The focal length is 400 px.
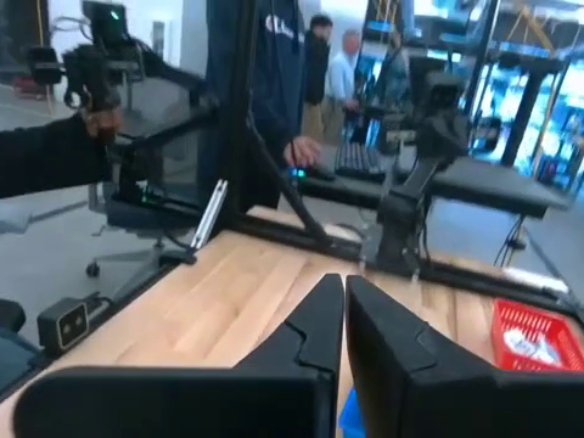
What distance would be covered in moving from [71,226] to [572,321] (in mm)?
2587

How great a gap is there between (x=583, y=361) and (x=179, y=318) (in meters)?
0.562

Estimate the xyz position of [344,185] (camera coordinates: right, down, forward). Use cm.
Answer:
(15.2, -9.5, 111.6)

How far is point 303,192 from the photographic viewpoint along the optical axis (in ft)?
3.692

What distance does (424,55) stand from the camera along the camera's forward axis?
0.616m

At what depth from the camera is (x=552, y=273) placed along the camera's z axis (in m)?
3.080

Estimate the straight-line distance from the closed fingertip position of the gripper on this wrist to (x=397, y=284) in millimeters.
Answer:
678

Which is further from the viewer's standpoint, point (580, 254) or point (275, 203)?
point (580, 254)

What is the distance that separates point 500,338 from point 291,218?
1.749 ft

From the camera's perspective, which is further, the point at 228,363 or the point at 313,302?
the point at 228,363

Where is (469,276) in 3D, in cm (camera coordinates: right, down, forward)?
(36.9, 12.0, 80.0)

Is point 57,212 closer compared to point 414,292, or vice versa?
point 414,292

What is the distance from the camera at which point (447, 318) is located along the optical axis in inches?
26.07

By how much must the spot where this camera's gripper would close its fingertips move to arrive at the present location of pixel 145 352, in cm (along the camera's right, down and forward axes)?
(-19.5, 14.4, 38.4)

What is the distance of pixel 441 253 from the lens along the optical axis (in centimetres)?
90.0

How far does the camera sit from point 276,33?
4.359ft

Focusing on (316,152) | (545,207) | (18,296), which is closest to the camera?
(545,207)

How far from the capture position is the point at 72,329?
0.469 metres

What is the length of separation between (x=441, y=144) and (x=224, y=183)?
0.446 metres

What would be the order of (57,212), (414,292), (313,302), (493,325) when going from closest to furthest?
(313,302) < (493,325) < (414,292) < (57,212)

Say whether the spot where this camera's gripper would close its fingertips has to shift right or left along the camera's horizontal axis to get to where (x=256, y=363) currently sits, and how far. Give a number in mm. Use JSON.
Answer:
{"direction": "left", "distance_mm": 22}

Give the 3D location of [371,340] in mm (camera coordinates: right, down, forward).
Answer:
(15, 23, 74)

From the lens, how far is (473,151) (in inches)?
23.97

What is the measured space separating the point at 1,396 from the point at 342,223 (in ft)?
2.449

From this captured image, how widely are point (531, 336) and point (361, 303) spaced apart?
0.658 m

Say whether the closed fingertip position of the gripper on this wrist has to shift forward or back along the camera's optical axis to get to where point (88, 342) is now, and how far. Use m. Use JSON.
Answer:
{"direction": "forward", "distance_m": 0.386}

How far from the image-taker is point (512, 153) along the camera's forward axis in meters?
1.403
